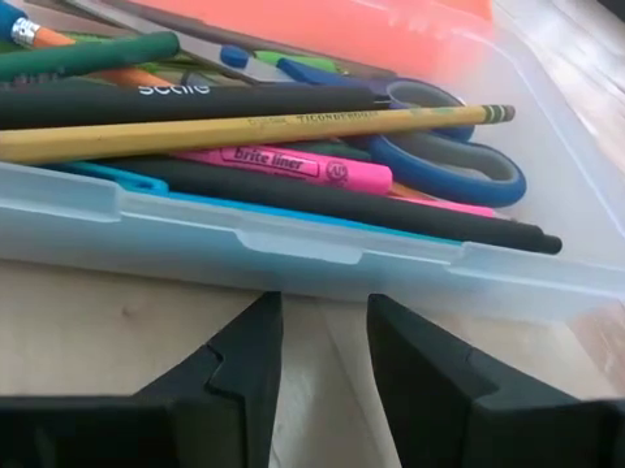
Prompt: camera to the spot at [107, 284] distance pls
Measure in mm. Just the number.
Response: 101

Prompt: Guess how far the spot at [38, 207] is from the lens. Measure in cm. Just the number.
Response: 8.0

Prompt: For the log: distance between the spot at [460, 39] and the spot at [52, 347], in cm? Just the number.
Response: 20.4

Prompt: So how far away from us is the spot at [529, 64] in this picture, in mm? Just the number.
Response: 187

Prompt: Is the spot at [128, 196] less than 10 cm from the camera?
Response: yes

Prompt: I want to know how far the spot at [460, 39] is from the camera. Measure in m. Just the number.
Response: 0.201

